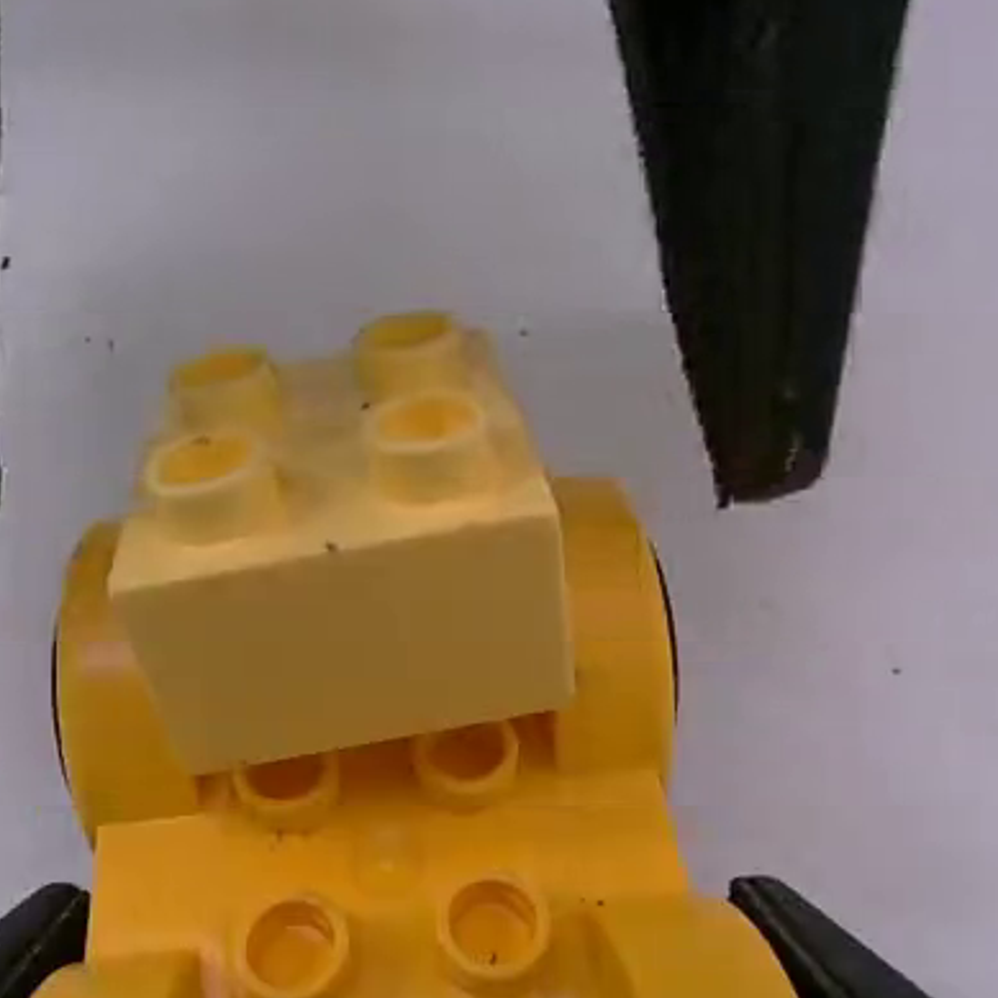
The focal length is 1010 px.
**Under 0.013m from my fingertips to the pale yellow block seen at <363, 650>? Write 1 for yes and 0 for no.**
0

